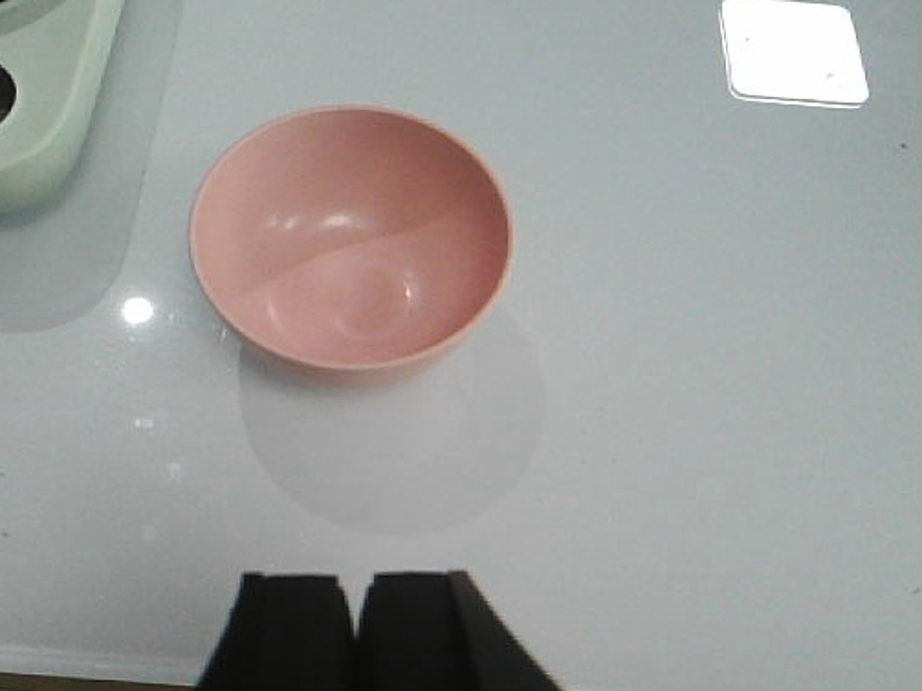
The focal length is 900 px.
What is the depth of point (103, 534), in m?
0.375
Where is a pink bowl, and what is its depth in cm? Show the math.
Position in the image: (351, 231)
Endpoints: (191, 241), (510, 241)
Size in pixels = 510 - 191 = 319 px
Physical size ~ 13.4 cm
Distance from the camera = focal length * physical size / size in pixels = 900 * 13.4 / 319 = 37.8 cm
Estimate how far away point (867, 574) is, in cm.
37.3
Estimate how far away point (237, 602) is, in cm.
10.5
